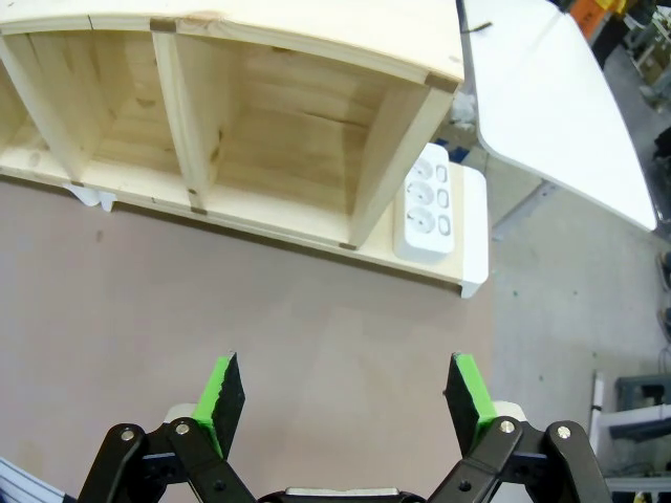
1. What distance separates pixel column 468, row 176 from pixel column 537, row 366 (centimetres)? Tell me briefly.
Roughly 132.8 cm.
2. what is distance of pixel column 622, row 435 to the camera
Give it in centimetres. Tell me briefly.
Somewhere near 139.8 cm.
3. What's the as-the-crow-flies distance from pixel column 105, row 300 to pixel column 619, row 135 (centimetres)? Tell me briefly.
I get 133.6 cm.
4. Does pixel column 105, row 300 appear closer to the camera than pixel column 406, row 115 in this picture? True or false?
false
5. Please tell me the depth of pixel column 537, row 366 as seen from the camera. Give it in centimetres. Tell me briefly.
Its depth is about 151.2 cm.
